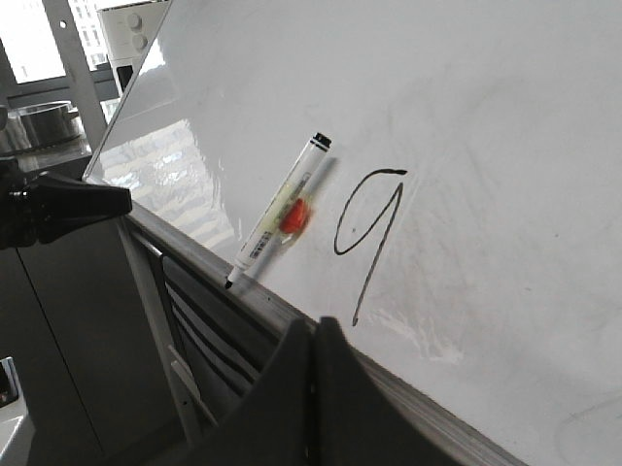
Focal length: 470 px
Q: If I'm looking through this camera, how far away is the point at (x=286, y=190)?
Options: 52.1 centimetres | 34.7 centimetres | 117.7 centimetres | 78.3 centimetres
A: 34.7 centimetres
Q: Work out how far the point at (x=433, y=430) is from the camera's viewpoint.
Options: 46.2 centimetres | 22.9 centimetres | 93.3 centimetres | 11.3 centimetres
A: 22.9 centimetres
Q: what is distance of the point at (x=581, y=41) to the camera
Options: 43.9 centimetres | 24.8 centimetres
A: 24.8 centimetres
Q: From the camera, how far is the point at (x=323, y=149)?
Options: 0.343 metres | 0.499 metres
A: 0.343 metres
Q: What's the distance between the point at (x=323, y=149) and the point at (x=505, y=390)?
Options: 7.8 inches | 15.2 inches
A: 7.8 inches
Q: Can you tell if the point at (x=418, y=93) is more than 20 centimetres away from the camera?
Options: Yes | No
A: Yes
